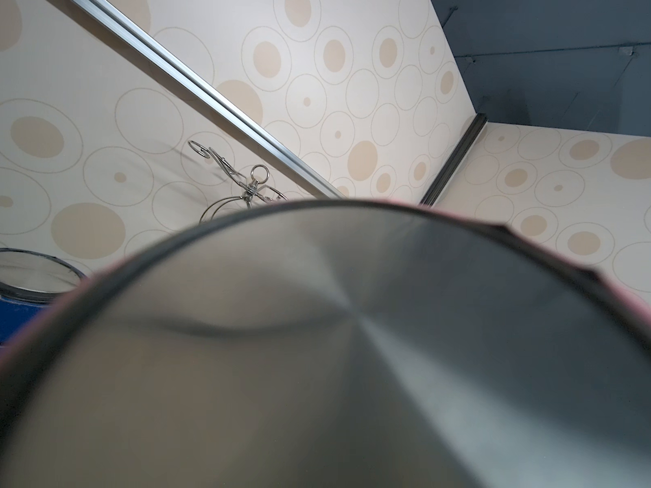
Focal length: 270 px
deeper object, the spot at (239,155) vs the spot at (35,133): The spot at (239,155).
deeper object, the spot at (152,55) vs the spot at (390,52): The spot at (390,52).
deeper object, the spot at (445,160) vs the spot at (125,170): The spot at (445,160).
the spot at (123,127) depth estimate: 48.8 cm.
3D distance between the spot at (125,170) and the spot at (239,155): 20.8 cm.
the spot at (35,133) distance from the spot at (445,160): 100.4 cm.
